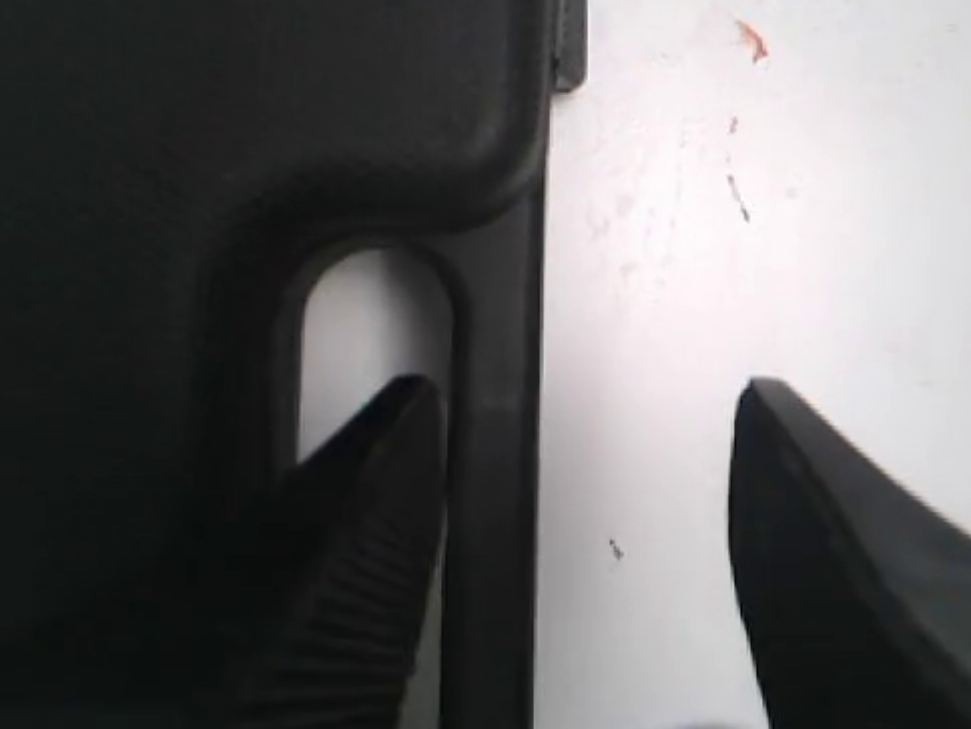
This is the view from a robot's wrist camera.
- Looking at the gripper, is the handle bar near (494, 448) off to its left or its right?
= left
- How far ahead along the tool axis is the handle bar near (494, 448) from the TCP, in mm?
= 24
